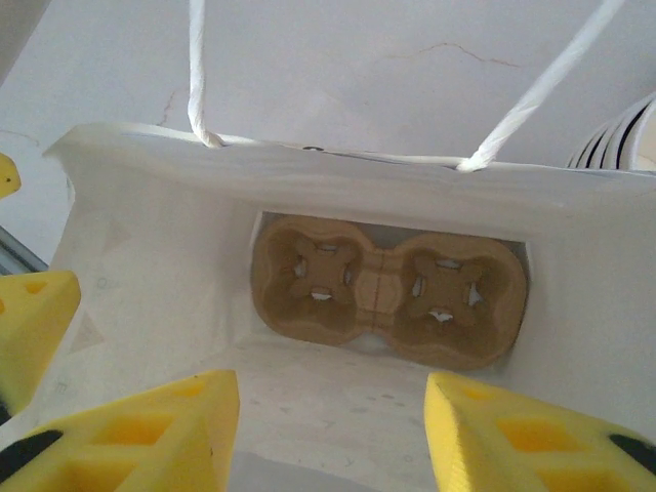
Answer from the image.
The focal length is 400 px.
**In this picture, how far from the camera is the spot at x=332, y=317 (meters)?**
0.348 meters

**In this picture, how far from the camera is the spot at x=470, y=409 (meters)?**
0.072 meters

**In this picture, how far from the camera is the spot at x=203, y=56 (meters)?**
0.410 meters

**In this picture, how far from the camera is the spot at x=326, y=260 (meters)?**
0.370 meters

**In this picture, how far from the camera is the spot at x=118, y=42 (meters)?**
0.429 meters

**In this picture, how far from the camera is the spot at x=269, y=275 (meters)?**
0.343 meters

